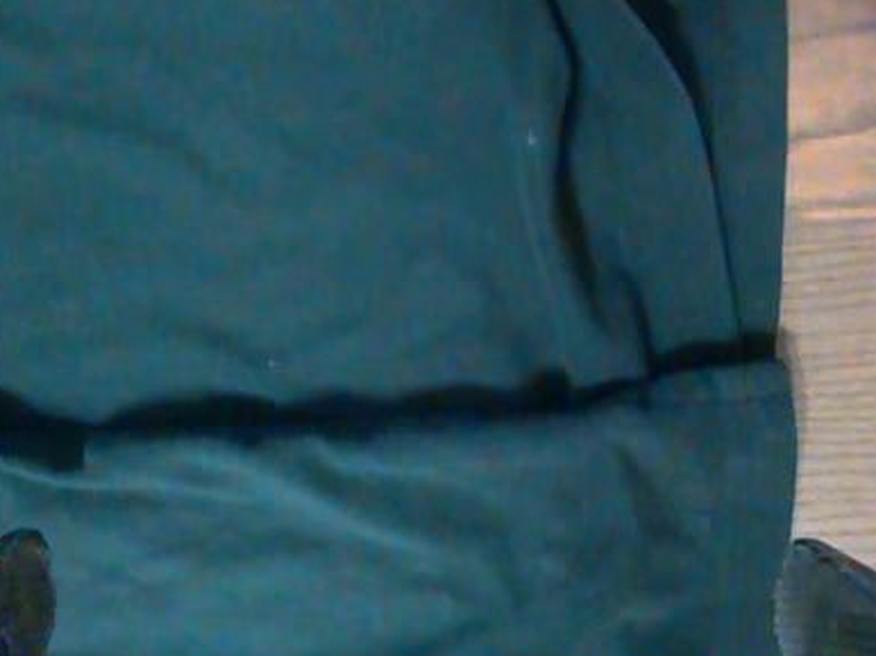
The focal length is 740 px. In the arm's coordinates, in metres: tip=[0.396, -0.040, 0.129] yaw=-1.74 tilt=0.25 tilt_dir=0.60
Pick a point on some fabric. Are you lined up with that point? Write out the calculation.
Fabric: pixel (271, 209)
Where the gripper would land: (493, 328)
Gap right in the image ≈ -0.071 m
Gap up in the image ≈ 0.035 m
Image right, in the arm's axes = (cos(yaw), sin(yaw)) = (cos(-1.74), sin(-1.74)) = (-0.168, -0.986)
Image up, in the arm's axes = (-sin(yaw), cos(yaw)) = (0.986, -0.168)
Move = gap right · image right + gap up · image up = -0.071 · (-0.168, -0.986) + 0.035 · (0.986, -0.168) = (0.046, 0.064) m
Goal = tip + move = (0.396, -0.040) + (0.046, 0.064) = (0.442, 0.024) m
Length of the move = √(0.046² + 0.064²) = 0.079 m
Lined up (within 0.02 m)? 0.079 ≥ 0.02, so no
